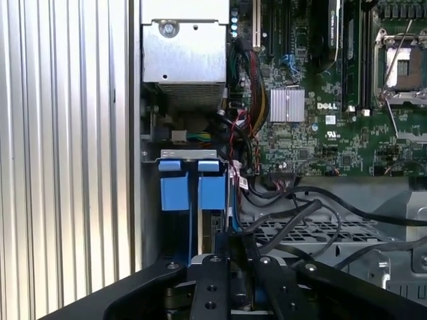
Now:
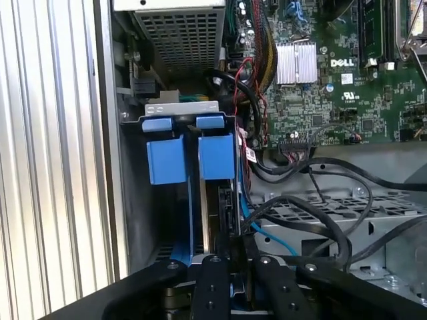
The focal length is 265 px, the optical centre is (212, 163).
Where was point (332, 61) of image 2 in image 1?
[318, 104]
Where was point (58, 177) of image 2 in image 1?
[78, 188]
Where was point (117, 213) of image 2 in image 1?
[135, 231]
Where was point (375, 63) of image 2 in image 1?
[353, 109]
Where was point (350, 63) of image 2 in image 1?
[334, 107]
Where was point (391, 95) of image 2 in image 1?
[368, 136]
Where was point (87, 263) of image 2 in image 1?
[98, 265]
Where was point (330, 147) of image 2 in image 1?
[313, 177]
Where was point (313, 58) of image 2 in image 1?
[301, 101]
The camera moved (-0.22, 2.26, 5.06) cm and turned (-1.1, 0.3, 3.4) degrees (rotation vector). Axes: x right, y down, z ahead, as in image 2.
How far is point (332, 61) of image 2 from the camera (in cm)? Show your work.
Same point in image 1: (318, 104)
Lens distortion: small
Without the rotation = (318, 104) rotated by (1.1, -0.3, -3.4) degrees = (313, 93)
Shift in y = 93 - 61 = 32 px
Pixels from centre = 93 - 163 = -70 px
Depth = (focal length * move down - pixels from centre * move ahead) / shift = (265 * 2.26 - (-70) * 5.06) / 32 = (598.9 - (-354.2)) / 32 = 953.1 / 32 = 29.8 cm
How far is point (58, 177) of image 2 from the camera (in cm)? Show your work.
Same point in image 1: (78, 188)
Lens distortion: small
Without the rotation = (78, 188) rotated by (1.1, -0.3, -3.4) degrees = (78, 191)
Shift in x = 78 - 58 = 20 px
Pixels from centre = 78 - 212 = -134 px
Depth = (focal length * move right - pixels from centre * move ahead) / shift = (265 * (-0.22) - (-134) * 5.06) / 20 = (-58.3 - (-678.04)) / 20 = 619.74 / 20 = 31.0 cm
